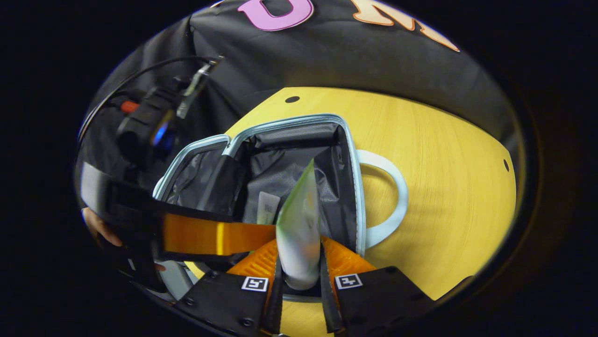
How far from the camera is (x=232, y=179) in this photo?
0.883 ft

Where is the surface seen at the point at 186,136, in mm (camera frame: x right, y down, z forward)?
(-790, -294, 794)

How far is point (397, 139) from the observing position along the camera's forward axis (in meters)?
0.293

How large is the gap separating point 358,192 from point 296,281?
143 mm

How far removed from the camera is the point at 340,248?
11.0cm

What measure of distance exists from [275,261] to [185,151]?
43.8cm

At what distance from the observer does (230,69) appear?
53.0 cm

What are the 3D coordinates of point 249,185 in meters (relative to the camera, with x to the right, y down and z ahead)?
(-0.101, 0.027, 0.296)

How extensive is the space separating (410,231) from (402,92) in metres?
0.498

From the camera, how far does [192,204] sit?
24.4cm

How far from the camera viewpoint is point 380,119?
346mm

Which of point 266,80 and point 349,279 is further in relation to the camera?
point 266,80

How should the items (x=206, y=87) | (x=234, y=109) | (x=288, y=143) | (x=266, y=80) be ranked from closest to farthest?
1. (x=288, y=143)
2. (x=266, y=80)
3. (x=206, y=87)
4. (x=234, y=109)

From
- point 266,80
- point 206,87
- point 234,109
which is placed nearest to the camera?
point 266,80

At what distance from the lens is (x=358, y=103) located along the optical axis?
1.358ft

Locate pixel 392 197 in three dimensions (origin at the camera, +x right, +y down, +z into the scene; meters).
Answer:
(0.169, 0.049, 0.227)

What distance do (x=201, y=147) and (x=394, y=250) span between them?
0.535 meters

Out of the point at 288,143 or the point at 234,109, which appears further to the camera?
the point at 234,109

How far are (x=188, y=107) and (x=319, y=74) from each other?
75.2cm

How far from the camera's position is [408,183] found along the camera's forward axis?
9.05 inches

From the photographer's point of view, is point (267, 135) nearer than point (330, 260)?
No

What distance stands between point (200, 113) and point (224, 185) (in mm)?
863

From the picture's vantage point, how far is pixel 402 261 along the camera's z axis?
0.155 m
